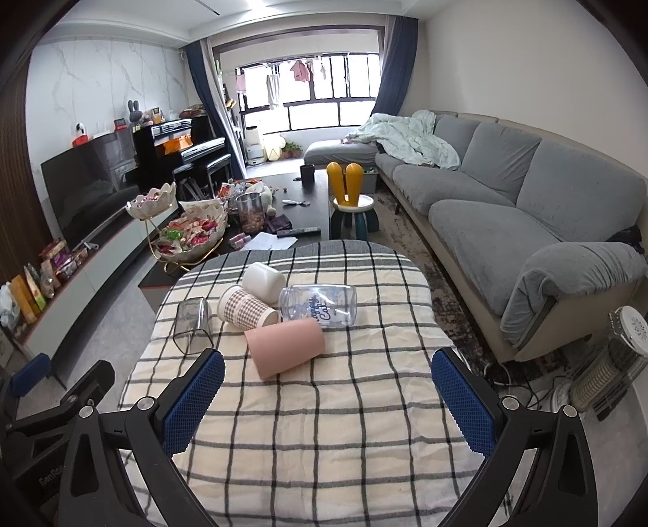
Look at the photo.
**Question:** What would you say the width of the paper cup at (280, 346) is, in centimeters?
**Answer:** ~7 centimeters

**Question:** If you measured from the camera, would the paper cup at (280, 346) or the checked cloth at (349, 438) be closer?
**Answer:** the checked cloth

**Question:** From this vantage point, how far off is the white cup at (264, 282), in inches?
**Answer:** ~18 inches

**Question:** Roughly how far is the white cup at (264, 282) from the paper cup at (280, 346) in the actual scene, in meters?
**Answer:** ~0.16 meters

